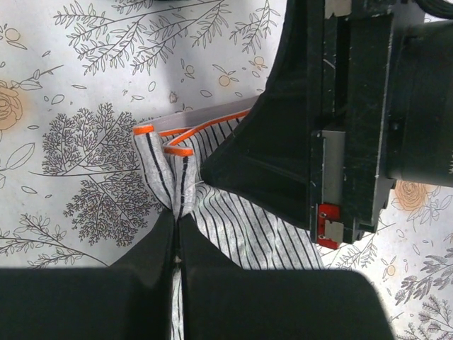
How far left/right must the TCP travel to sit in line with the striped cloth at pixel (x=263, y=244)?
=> right 6.0 centimeters
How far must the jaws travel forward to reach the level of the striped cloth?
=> roughly 1.9 centimeters
